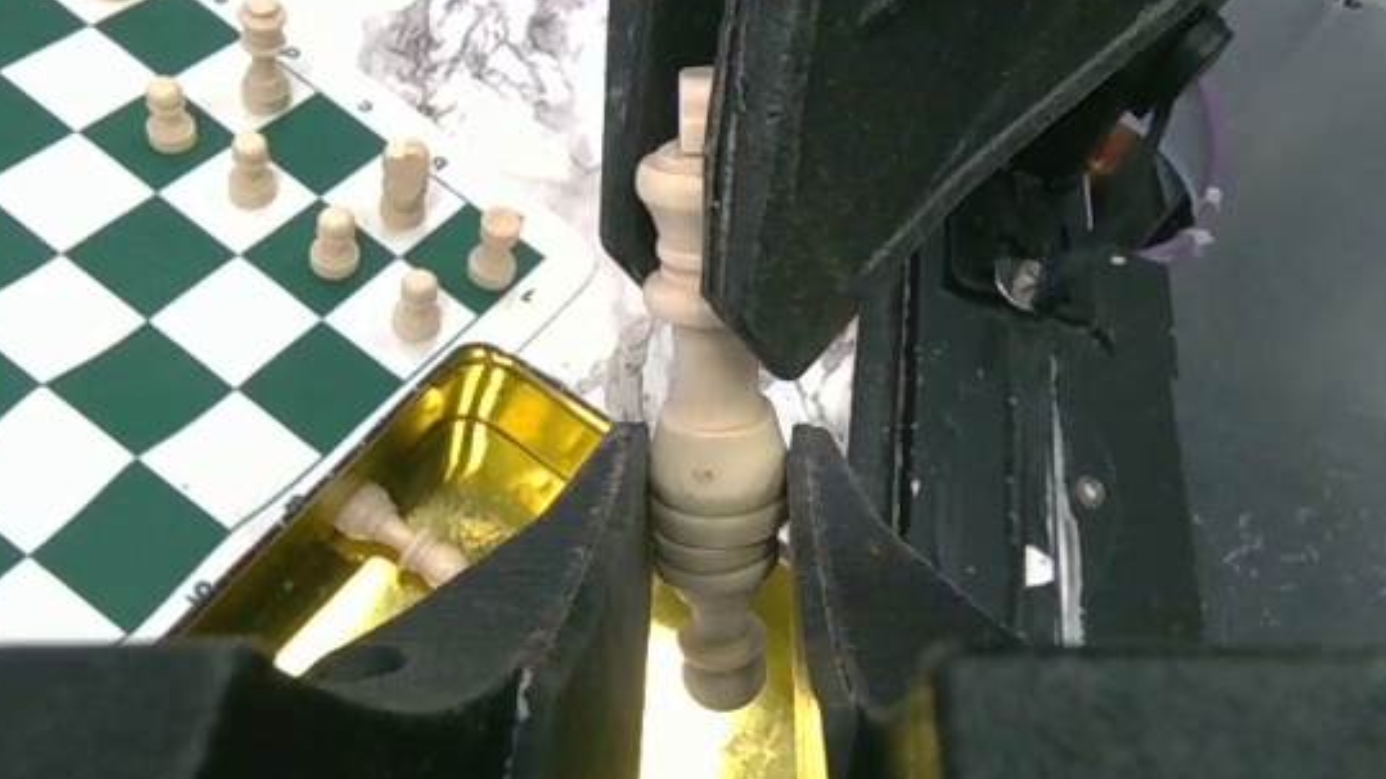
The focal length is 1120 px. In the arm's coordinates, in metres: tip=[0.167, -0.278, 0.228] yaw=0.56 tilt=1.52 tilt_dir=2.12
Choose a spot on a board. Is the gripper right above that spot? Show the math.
Board: at (34, 376)
Going straight down, the gripper lands at: (722, 452)
Error right in the picture: about -0.164 m
Error up in the picture: about 0.111 m
Picture right, in the arm's axes = (cos(yaw), sin(yaw)) = (cos(0.56), sin(0.56)) = (0.847, 0.531)
Picture up, in the arm's axes = (-sin(yaw), cos(yaw)) = (-0.531, 0.847)
Move = error right * picture right + error up * picture up = -0.164 * (0.847, 0.531) + 0.111 * (-0.531, 0.847) = (-0.198, 0.007) m
New position = tip + move = (0.167, -0.278) + (-0.198, 0.007) = (-0.031, -0.271) m
Length of the move = sqrt((-0.198)^2 + 0.007^2) = 0.198 m
Lined up (within 0.02 m)? 0.198 >= 0.02, so no
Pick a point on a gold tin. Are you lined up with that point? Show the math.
Gold tin: at (474, 453)
Going straight down, the gripper lands at: (722, 452)
Error right in the picture: about -0.032 m
Error up in the picture: about 0.106 m
Picture right, in the arm's axes = (cos(yaw), sin(yaw)) = (cos(0.56), sin(0.56)) = (0.847, 0.531)
Picture up, in the arm's axes = (-sin(yaw), cos(yaw)) = (-0.531, 0.847)
Move = error right * picture right + error up * picture up = -0.032 * (0.847, 0.531) + 0.106 * (-0.531, 0.847) = (-0.083, 0.073) m
New position = tip + move = (0.167, -0.278) + (-0.083, 0.073) = (0.084, -0.205) m
Length of the move = sqrt((-0.083)^2 + 0.073^2) = 0.111 m
Lined up (within 0.02 m)? 0.111 >= 0.02, so no
